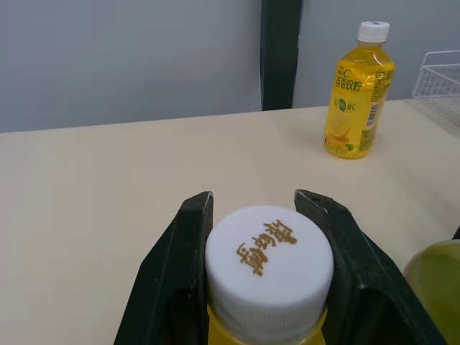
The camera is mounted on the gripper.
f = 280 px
1. Who is nearer to the camera, the white cap at (269,261) or the small yellow bottle at (357,90)?
white cap
2. Check whether the width of the small yellow bottle at (357,90) is under 3 cm.
no
3. How far is the small yellow bottle at (357,90) from the white cap at (269,261) in centimetres? Round it. Number only.
31
